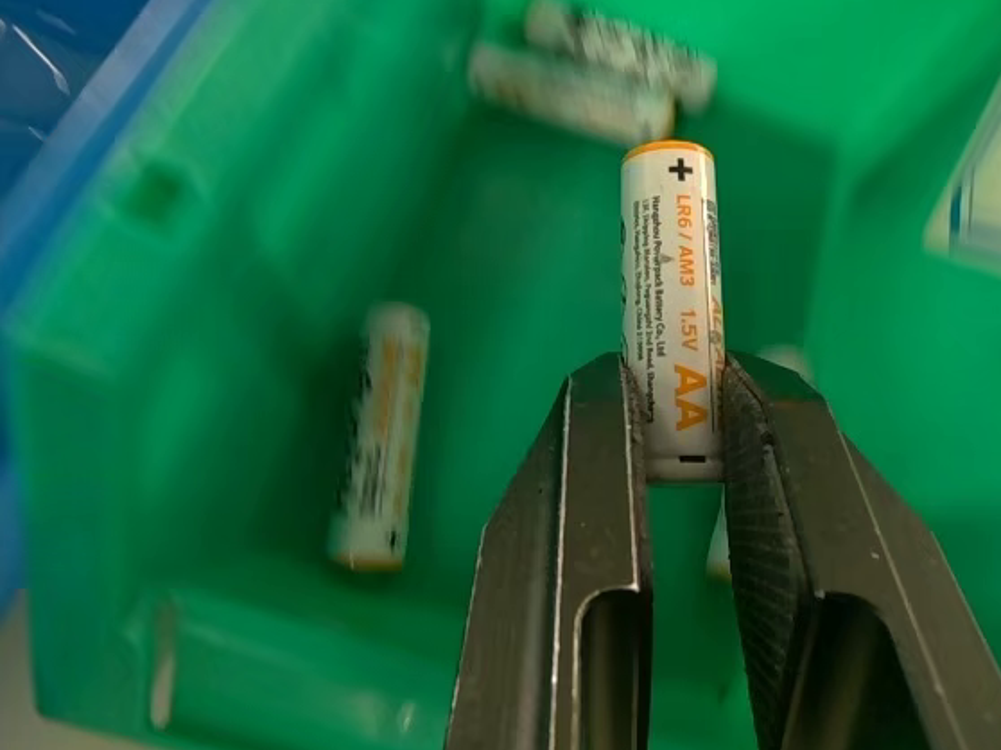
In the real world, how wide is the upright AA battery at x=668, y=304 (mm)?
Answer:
13 mm
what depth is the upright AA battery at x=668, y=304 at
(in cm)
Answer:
9.4 cm
